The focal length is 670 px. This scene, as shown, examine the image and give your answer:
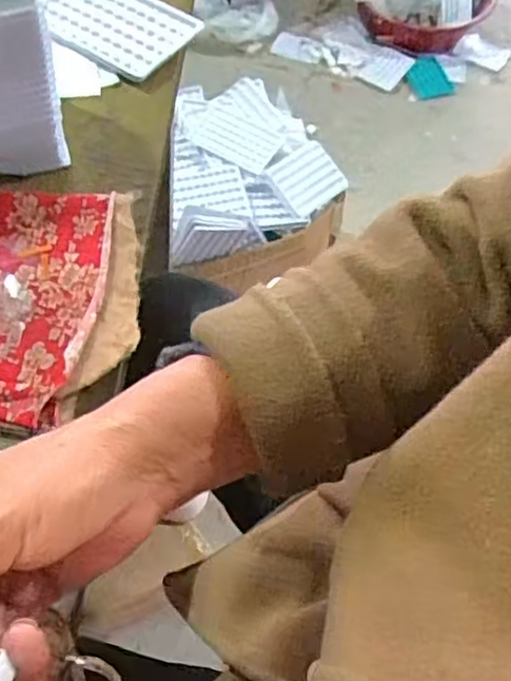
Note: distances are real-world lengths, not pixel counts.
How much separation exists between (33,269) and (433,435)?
0.283 m

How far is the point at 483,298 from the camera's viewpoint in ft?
0.983

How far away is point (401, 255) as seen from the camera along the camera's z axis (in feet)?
1.007

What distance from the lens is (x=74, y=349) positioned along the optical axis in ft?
1.275

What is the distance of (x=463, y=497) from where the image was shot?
0.232 meters

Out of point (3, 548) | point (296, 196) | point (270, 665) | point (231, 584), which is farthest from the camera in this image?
point (296, 196)

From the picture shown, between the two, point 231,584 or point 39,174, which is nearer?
point 231,584

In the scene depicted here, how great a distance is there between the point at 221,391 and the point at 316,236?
0.808 meters

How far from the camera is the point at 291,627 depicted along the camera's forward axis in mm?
369

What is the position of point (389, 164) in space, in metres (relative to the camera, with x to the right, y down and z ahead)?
(0.303, -0.402, 1.596)

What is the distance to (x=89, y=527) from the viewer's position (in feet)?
0.810

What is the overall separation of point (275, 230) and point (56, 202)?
61.0 cm

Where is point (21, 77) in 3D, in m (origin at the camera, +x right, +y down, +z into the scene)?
(-0.148, -0.165, 0.417)

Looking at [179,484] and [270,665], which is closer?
[179,484]

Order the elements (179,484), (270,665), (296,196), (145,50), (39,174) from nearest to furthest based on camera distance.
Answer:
(179,484) → (270,665) → (39,174) → (145,50) → (296,196)

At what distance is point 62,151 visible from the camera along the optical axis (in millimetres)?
481

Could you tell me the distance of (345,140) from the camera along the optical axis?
62.40 inches

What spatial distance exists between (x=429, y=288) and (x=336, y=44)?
5.335ft

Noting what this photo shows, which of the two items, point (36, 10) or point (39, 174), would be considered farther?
point (39, 174)

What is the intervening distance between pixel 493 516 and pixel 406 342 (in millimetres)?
99

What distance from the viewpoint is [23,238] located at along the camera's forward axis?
0.433 m

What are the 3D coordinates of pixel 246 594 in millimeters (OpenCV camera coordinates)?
(-6, 154, 397)

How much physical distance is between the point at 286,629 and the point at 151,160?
0.340 metres
